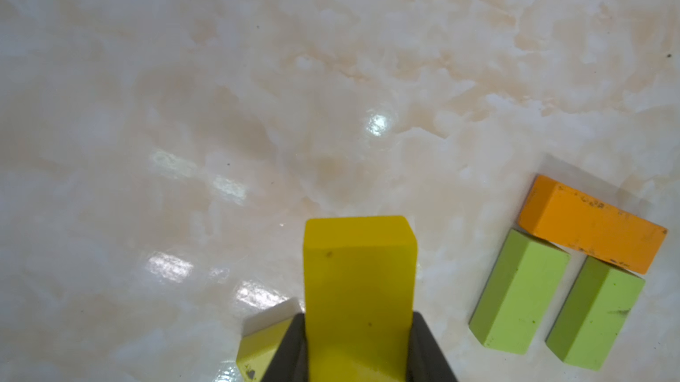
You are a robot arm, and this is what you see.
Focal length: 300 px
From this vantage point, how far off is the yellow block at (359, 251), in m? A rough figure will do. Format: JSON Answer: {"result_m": 0.07}
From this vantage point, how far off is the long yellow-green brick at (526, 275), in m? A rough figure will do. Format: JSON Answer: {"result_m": 0.15}
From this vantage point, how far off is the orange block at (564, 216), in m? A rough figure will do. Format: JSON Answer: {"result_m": 0.15}
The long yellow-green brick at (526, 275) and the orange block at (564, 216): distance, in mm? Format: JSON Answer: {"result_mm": 34}
